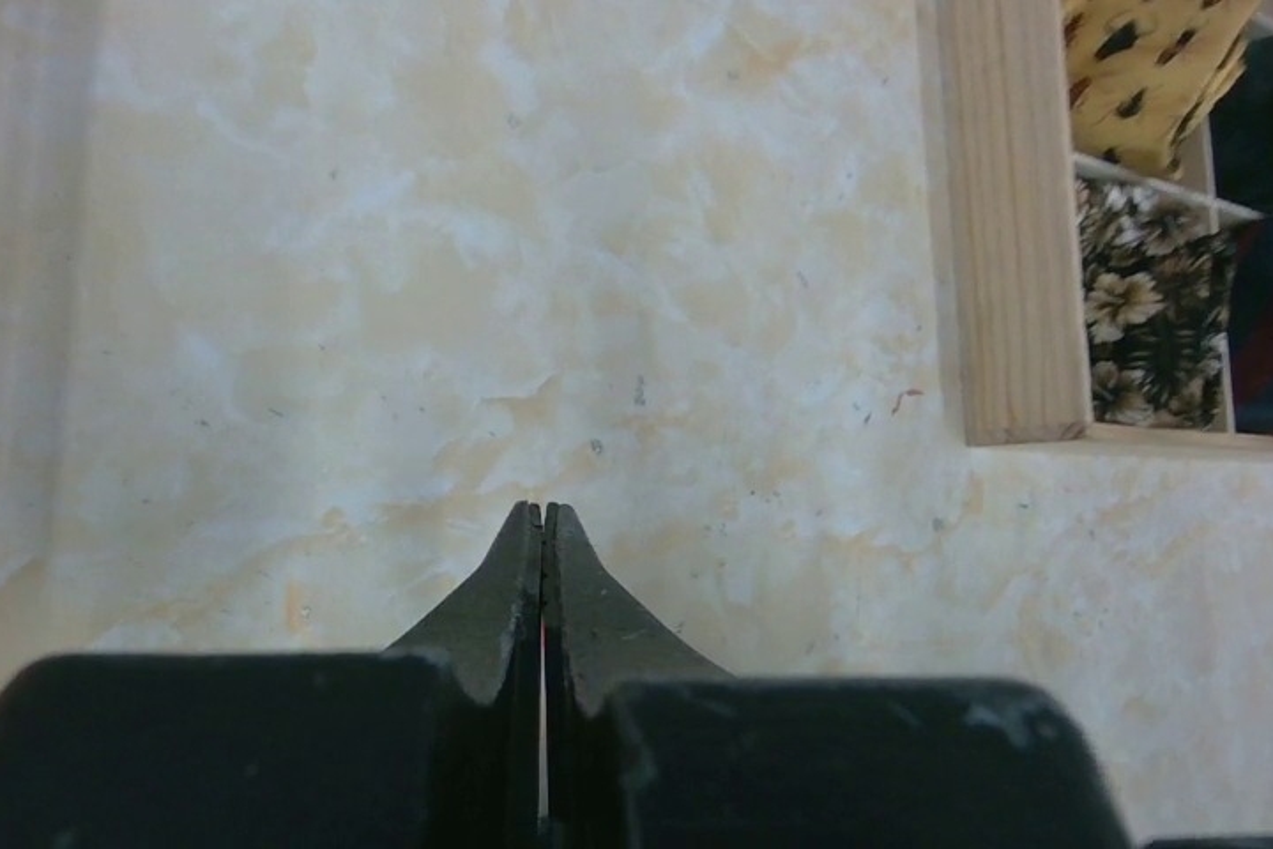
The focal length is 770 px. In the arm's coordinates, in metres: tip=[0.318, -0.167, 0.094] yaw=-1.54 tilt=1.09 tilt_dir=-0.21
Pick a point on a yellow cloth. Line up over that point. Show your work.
Yellow cloth: pixel (1151, 48)
Spot straight below the gripper: (425, 534)
Gap right in the picture ~ 0.284 m
Gap up in the picture ~ 0.200 m
Picture right, in the arm's axes = (cos(yaw), sin(yaw)) = (cos(-1.54), sin(-1.54)) = (0.031, -1.000)
Picture up, in the arm's axes = (-sin(yaw), cos(yaw)) = (1.000, 0.031)
Move = gap right * picture right + gap up * picture up = 0.284 * (0.031, -1.000) + 0.200 * (1.000, 0.031) = (0.209, -0.278) m
Goal = tip + move = (0.318, -0.167) + (0.209, -0.278) = (0.527, -0.445) m
Distance to move = sqrt(0.209**2 + (-0.278)**2) = 0.348 m
Lined up already (within 0.02 m)? 0.348 >= 0.02, so no
